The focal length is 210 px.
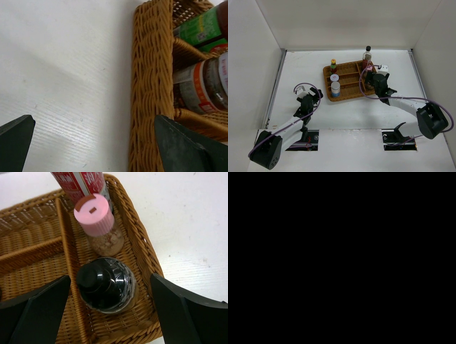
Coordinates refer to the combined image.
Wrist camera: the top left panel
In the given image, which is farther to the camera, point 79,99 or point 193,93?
point 193,93

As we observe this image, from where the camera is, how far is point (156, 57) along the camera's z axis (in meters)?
0.240

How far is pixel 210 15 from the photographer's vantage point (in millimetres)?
259

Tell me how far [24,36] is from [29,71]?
35 mm

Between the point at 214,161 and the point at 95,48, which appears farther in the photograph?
the point at 95,48

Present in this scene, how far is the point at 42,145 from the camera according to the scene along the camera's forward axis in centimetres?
17.9

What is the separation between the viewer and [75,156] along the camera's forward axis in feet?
0.638

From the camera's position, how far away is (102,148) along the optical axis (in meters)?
0.216

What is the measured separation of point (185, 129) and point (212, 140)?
0.017 meters

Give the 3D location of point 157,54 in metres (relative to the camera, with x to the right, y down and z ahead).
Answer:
(0.048, -0.034, 0.238)

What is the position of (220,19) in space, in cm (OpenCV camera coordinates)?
(12.2, -7.6, 25.0)

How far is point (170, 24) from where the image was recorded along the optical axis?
0.804 feet

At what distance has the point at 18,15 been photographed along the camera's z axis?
0.656 feet

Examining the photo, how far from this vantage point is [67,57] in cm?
22.1

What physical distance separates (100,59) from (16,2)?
10.6 centimetres

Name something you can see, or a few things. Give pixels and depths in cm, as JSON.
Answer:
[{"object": "green-red bottle", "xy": [209, 24], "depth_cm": 25.8}, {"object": "tray", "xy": [148, 72], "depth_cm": 24.5}]

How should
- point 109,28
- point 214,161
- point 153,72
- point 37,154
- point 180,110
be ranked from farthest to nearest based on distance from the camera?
point 109,28 > point 153,72 > point 180,110 > point 37,154 > point 214,161

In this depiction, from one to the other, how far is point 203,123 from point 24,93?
7.61 inches
